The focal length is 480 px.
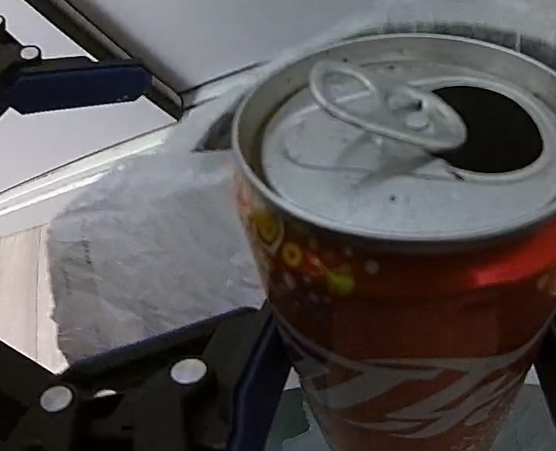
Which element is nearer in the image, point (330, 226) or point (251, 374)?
point (330, 226)

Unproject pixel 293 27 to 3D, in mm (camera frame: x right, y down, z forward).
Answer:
(8, -181, 411)

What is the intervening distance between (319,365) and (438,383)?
21mm

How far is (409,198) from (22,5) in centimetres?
42.5

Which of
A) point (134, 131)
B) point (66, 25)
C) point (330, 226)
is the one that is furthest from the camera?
point (134, 131)

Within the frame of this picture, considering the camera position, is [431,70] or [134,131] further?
[134,131]

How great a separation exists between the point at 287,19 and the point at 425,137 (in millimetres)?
376

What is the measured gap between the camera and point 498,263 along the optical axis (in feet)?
0.184

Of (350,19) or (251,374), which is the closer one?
(251,374)

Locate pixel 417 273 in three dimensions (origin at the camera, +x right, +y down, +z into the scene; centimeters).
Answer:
(1.7, 0.6, 5.7)

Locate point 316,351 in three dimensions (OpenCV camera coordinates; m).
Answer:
(0.006, 0.022, 0.079)

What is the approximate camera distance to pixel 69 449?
0.064 metres

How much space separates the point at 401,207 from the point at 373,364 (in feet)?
0.089

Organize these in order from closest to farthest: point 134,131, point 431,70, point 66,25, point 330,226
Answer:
point 330,226 < point 431,70 < point 66,25 < point 134,131

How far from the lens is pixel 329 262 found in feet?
0.203

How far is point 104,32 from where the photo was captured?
0.411 metres

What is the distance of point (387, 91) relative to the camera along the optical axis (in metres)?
0.077

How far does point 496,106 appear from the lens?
2.82 inches

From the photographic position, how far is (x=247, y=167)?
2.74 inches

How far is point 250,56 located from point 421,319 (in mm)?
434

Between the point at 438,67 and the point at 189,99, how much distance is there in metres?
0.470

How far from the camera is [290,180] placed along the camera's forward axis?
0.227ft

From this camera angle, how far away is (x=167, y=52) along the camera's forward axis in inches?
17.50
